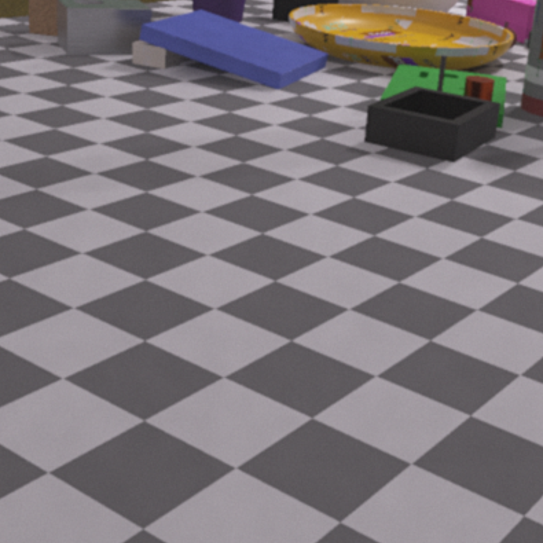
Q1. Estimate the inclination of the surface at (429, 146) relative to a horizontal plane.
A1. approximately 90°

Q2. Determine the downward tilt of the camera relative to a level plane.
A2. approximately 24°

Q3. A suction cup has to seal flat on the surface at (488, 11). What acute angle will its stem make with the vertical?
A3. approximately 90°

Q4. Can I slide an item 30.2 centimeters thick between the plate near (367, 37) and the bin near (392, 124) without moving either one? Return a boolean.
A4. false

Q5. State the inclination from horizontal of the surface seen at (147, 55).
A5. approximately 90°

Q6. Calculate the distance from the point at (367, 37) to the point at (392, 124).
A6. approximately 42.7 centimeters

